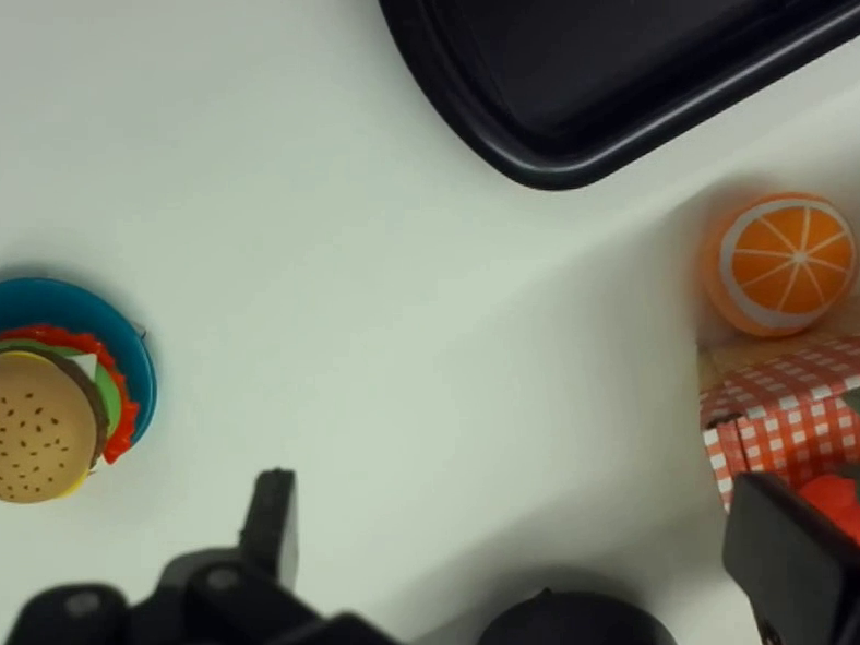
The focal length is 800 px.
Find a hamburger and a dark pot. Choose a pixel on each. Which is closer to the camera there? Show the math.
Hamburger: at (18, 426), depth ≈ 32.7 cm
Dark pot: at (574, 636), depth ≈ 38.4 cm
Comparison: 32.7 < 38.4
Closer: hamburger
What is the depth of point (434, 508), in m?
0.413
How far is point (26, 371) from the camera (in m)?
0.329
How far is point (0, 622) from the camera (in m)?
0.458
